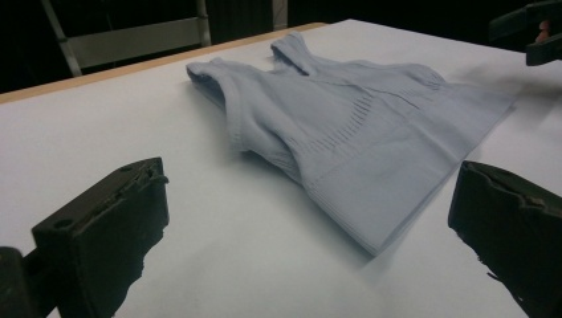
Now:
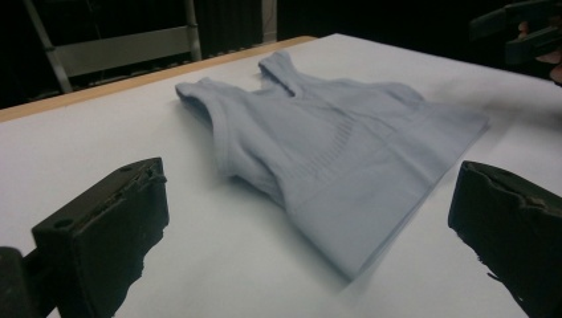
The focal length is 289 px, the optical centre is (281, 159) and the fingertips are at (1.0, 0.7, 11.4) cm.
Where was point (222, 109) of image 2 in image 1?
[234, 84]
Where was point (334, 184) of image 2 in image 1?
[353, 159]
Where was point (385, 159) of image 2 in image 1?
[406, 136]
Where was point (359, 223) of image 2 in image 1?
[381, 199]
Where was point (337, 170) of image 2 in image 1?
[356, 145]
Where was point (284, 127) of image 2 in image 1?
[299, 103]
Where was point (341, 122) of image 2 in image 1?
[359, 98]
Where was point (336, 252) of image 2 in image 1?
[356, 226]
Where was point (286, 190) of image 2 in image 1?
[303, 163]
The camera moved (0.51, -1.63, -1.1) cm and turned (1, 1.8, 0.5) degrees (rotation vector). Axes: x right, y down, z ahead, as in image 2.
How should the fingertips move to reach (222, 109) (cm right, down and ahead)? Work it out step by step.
Same point in image 1: (234, 84)
Lens distortion: small
Corrected for the turn = (234, 84) rotated by (-1, -1.8, -0.5) degrees = (224, 89)
Parallax in y = 89 − 109 = -20 px
Pixels from centre = 89 − 159 = -70 px
Depth = (focal length × move down − pixels from centre × move ahead) ÷ parallax = (289 × (-1.63) − (-70) × (-1.1)) ÷ (-20) = (-471.07 − 77) ÷ (-20) = -548.07 ÷ (-20) = 27.4 cm
Right of the camera = (x − centre x) × depth ÷ focal length = (222 − 281) × 27.4 ÷ 289 = -5.6 cm
Down from the camera = (y − centre y) × depth ÷ focal length = (109 − 159) × 27.4 ÷ 289 = -4.7 cm
From the fingertips = (right, down, depth) − fingertips = (-5.6, -4.7, 27.4) − (1.0, 0.7, 11.4) = (-6.6, -5.4, 16.0) cm
Is that point where the fingertips would close? no
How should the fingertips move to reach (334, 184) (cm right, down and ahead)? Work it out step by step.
Same point in image 1: (353, 159)
Lens distortion: small
Corrected for the turn = (353, 159) rotated by (-1, -1.8, -0.5) degrees = (343, 163)
Parallax in y = 163 − 184 = -21 px
Pixels from centre = 163 − 159 = 4 px
Depth = (focal length × move down − pixels from centre × move ahead) ÷ parallax = (289 × (-1.63) − 4 × (-1.1)) ÷ (-21) = (-471.07 − (-4.4)) ÷ (-21) = -466.67 ÷ (-21) = 22.2 cm
Right of the camera = (x − centre x) × depth ÷ focal length = (334 − 281) × 22.2 ÷ 289 = 4.1 cm
Down from the camera = (y − centre y) × depth ÷ focal length = (184 − 159) × 22.2 ÷ 289 = 1.9 cm
From the fingertips = (right, down, depth) − fingertips = (4.1, 1.9, 22.2) − (1.0, 0.7, 11.4) = (3.1, 1.2, 10.8) cm
Is that point where the fingertips would close? no
